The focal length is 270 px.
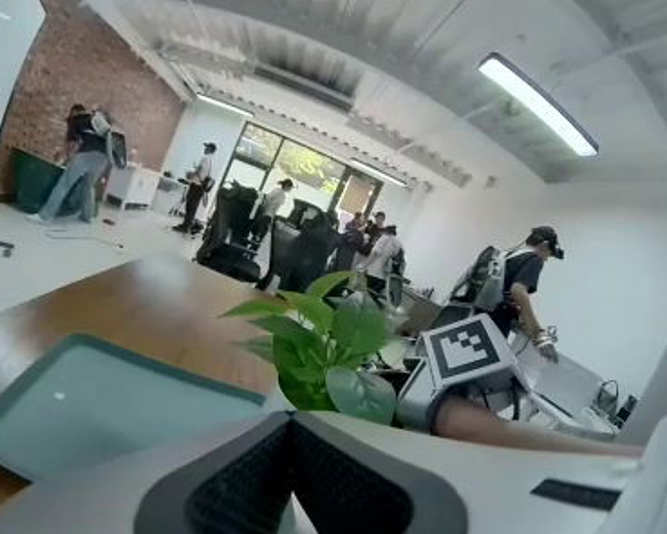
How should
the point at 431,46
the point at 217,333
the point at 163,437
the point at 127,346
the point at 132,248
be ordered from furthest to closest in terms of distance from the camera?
the point at 132,248 → the point at 431,46 → the point at 217,333 → the point at 127,346 → the point at 163,437

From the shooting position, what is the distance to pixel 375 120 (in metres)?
4.144

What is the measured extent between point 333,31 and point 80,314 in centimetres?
326.3

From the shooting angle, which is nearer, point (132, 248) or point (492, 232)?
point (132, 248)

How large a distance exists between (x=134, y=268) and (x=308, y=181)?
176.42 inches

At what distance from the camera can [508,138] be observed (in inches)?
116.26

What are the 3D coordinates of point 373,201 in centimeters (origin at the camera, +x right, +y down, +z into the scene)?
(74.8, -120.8, 504.4)

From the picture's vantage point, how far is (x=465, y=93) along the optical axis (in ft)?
8.692

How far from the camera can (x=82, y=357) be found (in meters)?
0.292

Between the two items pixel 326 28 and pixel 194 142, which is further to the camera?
pixel 194 142

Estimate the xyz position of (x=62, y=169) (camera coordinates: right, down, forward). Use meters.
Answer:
(-2.865, -1.100, 2.012)

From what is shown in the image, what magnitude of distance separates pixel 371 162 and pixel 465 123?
2.179m

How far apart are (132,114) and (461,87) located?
15.662 feet

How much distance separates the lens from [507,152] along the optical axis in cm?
309.1

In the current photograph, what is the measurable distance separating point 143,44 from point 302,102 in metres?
2.630

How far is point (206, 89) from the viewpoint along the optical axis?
4349 millimetres

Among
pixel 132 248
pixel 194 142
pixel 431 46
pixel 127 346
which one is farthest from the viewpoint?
pixel 194 142

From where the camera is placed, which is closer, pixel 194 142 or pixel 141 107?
pixel 141 107

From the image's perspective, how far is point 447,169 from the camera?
4604mm

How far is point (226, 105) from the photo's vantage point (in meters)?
4.385

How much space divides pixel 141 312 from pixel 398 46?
3175 mm

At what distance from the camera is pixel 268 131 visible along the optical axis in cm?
459.1

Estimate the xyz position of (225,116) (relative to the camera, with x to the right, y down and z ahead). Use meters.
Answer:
(-1.953, -2.840, 4.490)
